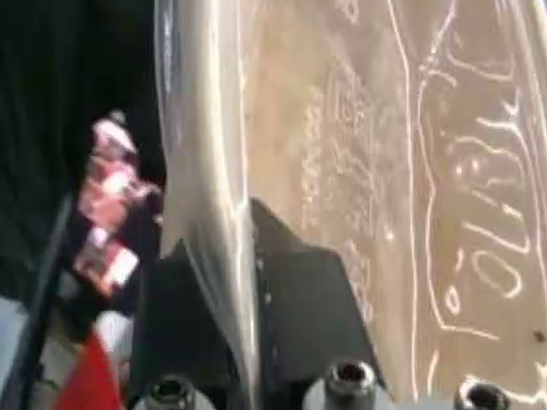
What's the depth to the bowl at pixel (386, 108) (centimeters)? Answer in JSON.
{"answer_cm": 20.3}

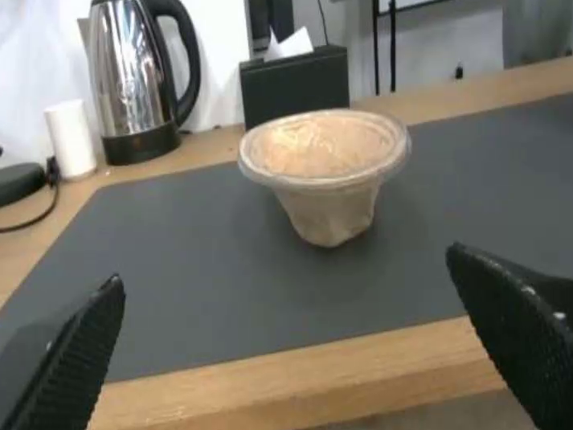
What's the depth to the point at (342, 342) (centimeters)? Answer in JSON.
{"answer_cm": 25.6}

